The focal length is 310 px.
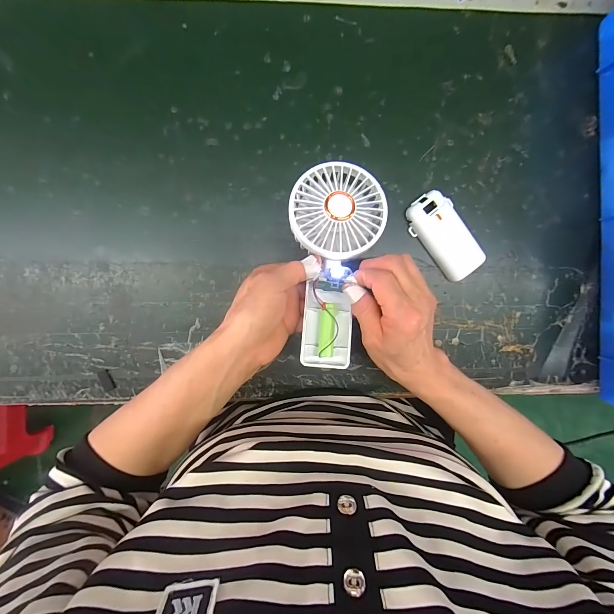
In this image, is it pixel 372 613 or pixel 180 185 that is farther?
pixel 180 185

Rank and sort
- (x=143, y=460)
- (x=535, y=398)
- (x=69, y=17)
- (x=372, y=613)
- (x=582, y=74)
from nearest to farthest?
(x=372, y=613)
(x=143, y=460)
(x=69, y=17)
(x=582, y=74)
(x=535, y=398)

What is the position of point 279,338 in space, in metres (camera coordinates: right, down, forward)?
(-0.024, 0.028, 0.275)

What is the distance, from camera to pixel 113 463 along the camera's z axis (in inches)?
10.12

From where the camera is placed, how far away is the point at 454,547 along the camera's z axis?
0.622ft

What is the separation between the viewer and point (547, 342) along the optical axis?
0.346 metres

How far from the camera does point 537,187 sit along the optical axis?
1.090 feet

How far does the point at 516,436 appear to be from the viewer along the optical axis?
277 mm

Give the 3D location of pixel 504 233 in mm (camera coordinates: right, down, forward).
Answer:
(211, -79, 333)

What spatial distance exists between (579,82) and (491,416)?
0.358 meters

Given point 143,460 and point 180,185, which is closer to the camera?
point 143,460

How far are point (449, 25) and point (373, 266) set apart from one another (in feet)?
0.888

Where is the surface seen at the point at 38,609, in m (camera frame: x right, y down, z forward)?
(-0.137, 0.155, 0.159)

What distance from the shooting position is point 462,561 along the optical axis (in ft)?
0.603

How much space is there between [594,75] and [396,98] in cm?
21.2

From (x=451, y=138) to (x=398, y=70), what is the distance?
0.280 ft

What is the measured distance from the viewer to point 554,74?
32.7cm

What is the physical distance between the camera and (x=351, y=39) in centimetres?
30.7

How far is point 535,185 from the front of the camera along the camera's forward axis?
1.091ft

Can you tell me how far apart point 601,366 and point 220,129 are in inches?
18.91

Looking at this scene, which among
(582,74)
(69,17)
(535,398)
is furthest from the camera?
(535,398)

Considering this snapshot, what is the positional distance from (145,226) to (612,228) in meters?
0.475

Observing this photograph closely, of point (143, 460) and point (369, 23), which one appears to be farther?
point (369, 23)
